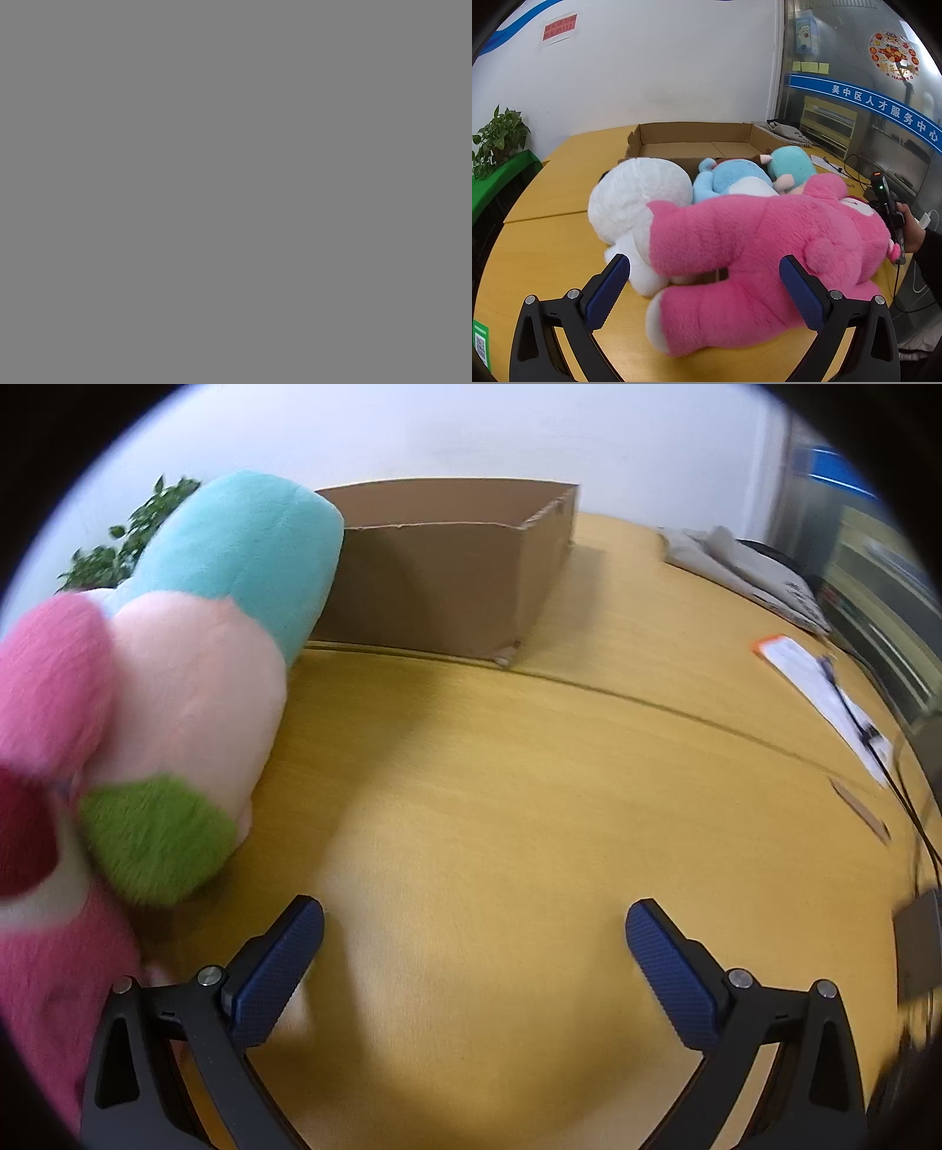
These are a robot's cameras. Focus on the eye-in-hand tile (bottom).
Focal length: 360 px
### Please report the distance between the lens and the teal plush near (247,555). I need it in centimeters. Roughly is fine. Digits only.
9

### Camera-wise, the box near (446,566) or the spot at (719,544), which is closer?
box near (446,566)

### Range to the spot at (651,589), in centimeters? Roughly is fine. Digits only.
30

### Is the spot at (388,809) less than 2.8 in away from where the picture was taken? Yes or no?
No

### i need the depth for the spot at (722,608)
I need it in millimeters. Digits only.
301

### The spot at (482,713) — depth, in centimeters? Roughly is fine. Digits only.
18

